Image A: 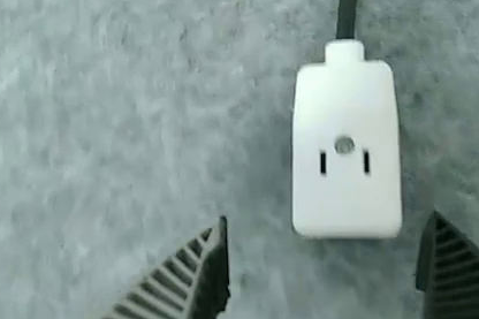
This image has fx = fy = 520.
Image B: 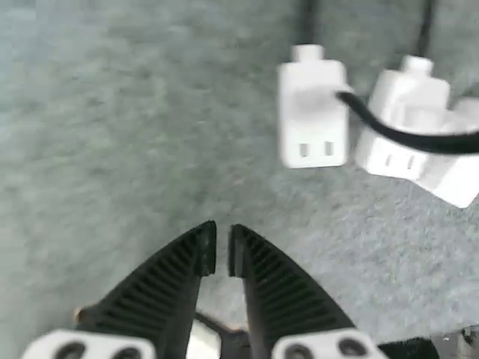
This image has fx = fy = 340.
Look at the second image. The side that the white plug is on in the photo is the right.
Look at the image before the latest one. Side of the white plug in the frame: right.
